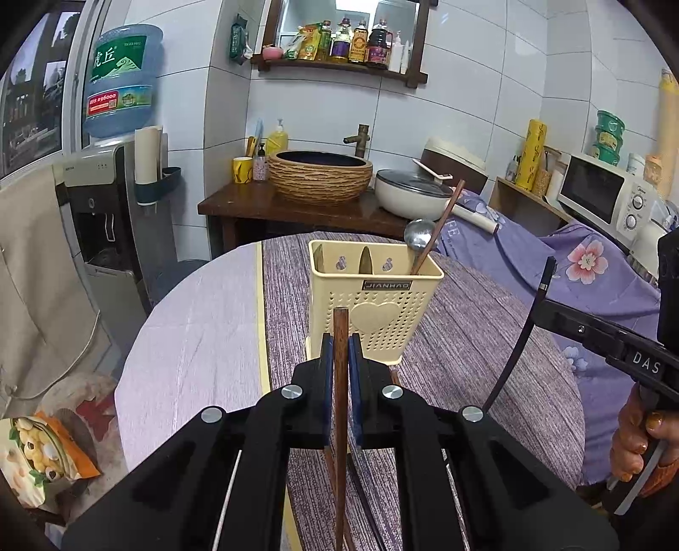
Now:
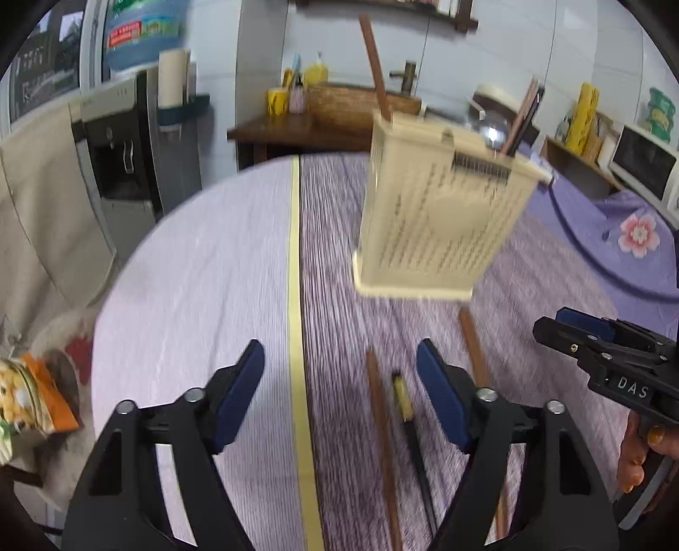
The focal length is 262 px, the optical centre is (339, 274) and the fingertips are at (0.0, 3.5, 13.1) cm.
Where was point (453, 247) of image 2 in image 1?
[375, 335]
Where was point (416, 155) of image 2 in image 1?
[336, 285]
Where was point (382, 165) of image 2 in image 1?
[315, 292]
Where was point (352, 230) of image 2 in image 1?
[306, 315]
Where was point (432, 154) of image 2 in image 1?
[348, 282]
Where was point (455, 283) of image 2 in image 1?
[382, 356]
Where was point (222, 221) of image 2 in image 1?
[204, 307]
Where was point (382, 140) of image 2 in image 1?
[313, 277]
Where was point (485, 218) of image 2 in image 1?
[396, 313]
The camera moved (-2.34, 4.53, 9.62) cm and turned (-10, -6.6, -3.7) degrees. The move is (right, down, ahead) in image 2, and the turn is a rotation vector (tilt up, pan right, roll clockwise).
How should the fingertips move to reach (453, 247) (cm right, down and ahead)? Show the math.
Same point in image 1: (375, 335)
Lens distortion: too large to triangulate
Depth by eye ≈ 21.2 cm
Right of the camera ≈ 9.9 cm
Down from the camera ≈ -2.3 cm
From the fingertips = (right, down, depth) - fingertips = (9.9, -2.3, 21.2) - (0.0, 3.5, 13.1) = (9.9, -5.8, 8.1) cm
If I closed now, would that point be between the fingertips? no
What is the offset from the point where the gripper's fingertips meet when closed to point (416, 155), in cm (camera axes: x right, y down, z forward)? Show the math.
Same point in image 1: (336, 285)
Lens distortion: too large to triangulate
Depth by eye ≈ 15.3 cm
Right of the camera ≈ 5.0 cm
Down from the camera ≈ -7.8 cm
From the fingertips = (right, down, depth) - fingertips = (5.0, -7.8, 15.3) - (0.0, 3.5, 13.1) = (5.0, -11.3, 2.2) cm
If I closed now, would that point be between the fingertips? no
